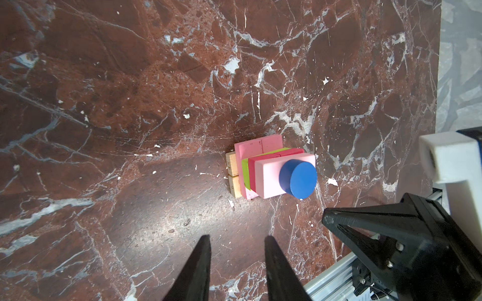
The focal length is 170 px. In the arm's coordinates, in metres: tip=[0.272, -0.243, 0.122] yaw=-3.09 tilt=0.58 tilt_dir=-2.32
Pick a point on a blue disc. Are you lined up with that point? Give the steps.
Blue disc: pixel (298, 177)
Going straight down, the gripper lands at: (196, 190)
Offset right in the image ≈ 0.066 m
Offset up in the image ≈ 0.027 m
Image right, in the arm's axes = (cos(yaw), sin(yaw)) = (cos(-3.09), sin(-3.09)) = (-0.999, -0.052)
Image up, in the arm's axes = (-sin(yaw), cos(yaw)) = (0.052, -0.999)
Move = offset right × image right + offset up × image up = 0.066 × (-0.999, -0.052) + 0.027 × (0.052, -0.999) = (-0.065, -0.030) m
Goal = tip + move = (0.272, -0.243) + (-0.065, -0.030) = (0.207, -0.273) m
Distance to move = √((-0.065)² + (-0.030)²) = 0.072 m
Lined up (within 0.02 m)? 0.072 ≥ 0.02, so no
